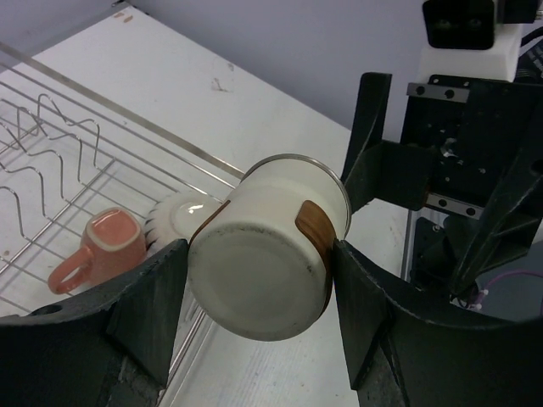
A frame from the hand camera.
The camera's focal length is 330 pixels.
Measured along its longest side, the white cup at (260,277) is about 10 cm.
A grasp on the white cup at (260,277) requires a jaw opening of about 5 cm.
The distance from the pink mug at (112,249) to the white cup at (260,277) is 21 cm.
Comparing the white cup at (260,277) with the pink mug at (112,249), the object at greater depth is the pink mug.
